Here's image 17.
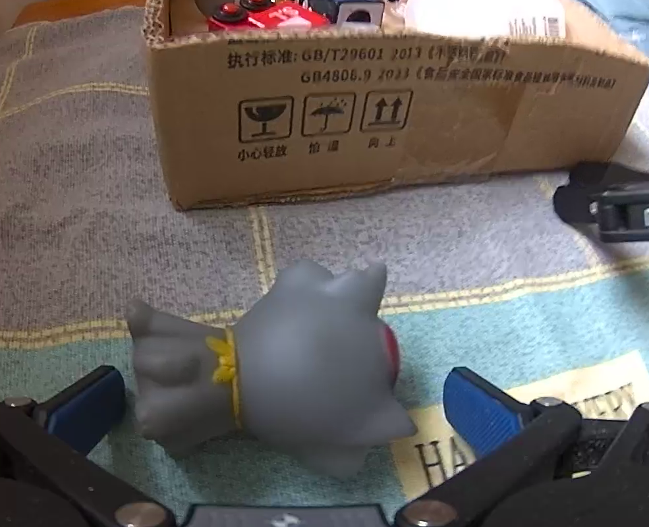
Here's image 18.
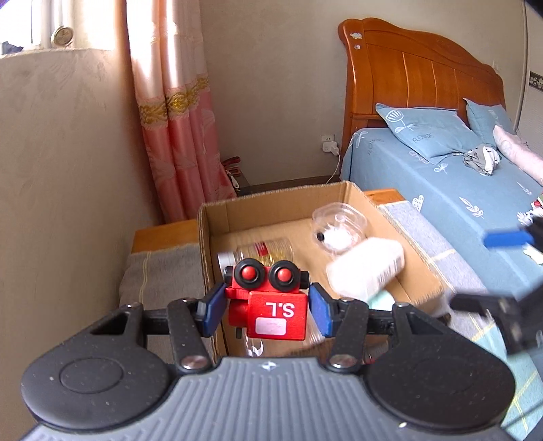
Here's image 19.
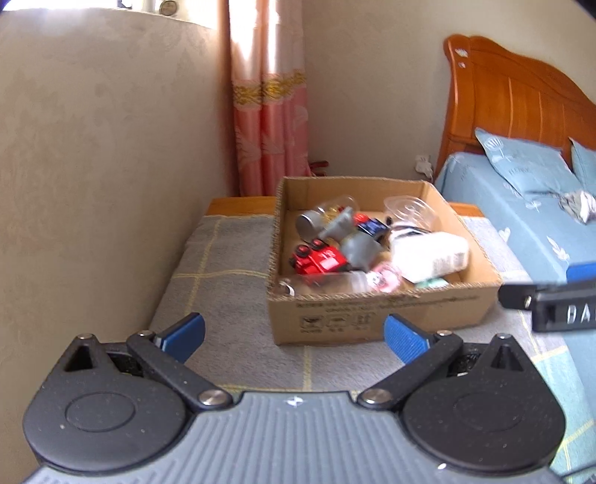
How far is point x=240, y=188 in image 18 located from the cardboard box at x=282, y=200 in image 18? 82.8 centimetres
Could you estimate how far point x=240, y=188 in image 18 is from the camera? 119.2 centimetres
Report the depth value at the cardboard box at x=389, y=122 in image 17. 19.0 centimetres
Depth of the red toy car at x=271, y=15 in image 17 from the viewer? 22.8 centimetres
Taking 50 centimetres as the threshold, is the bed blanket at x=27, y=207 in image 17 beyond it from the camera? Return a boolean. False
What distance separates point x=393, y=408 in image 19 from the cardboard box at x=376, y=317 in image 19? 20.1 centimetres
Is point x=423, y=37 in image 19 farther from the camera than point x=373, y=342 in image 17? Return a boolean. True
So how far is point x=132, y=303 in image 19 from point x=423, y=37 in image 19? 146.5 centimetres
